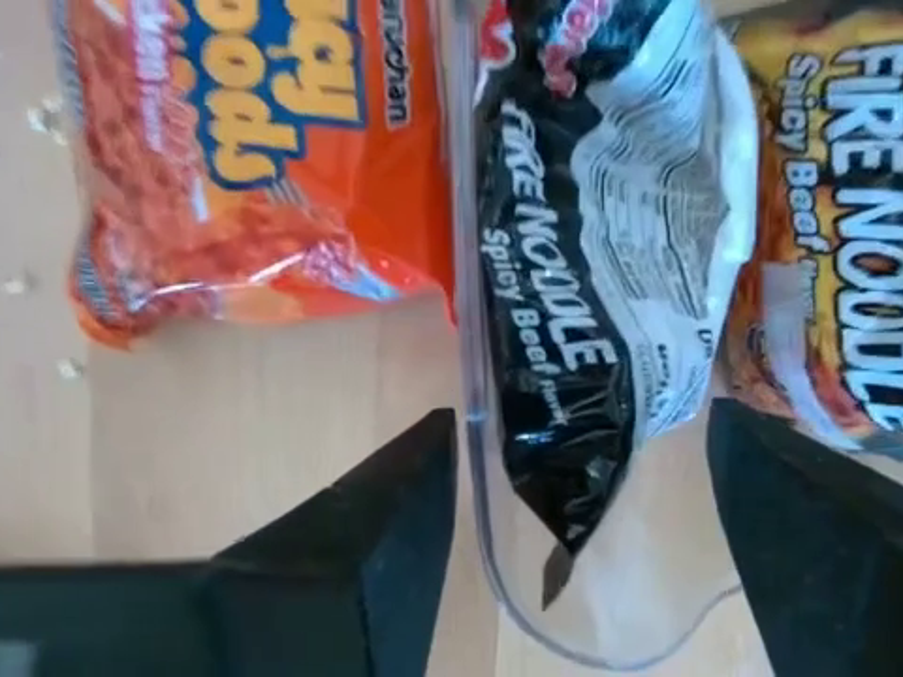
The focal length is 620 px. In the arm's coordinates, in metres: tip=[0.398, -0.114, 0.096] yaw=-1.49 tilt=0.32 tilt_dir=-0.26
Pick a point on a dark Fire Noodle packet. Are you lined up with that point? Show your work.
Dark Fire Noodle packet: at (601, 303)
Going straight down, the gripper lands at: (552, 419)
Error right in the picture ≈ 0.011 m
Error up in the picture ≈ 0.025 m
Picture right, in the arm's axes = (cos(yaw), sin(yaw)) = (cos(-1.49), sin(-1.49)) = (0.081, -0.997)
Picture up, in the arm's axes = (-sin(yaw), cos(yaw)) = (0.997, 0.081)
Move = error right × picture right + error up × picture up = 0.011 × (0.081, -0.997) + 0.025 × (0.997, 0.081) = (0.026, -0.009) m
Target = tip + move = (0.398, -0.114) + (0.026, -0.009) = (0.424, -0.123) m
Length of the move = √(0.026² + (-0.009)²) = 0.028 m
Lined up (within 0.02 m)? 0.028 ≥ 0.02, so no
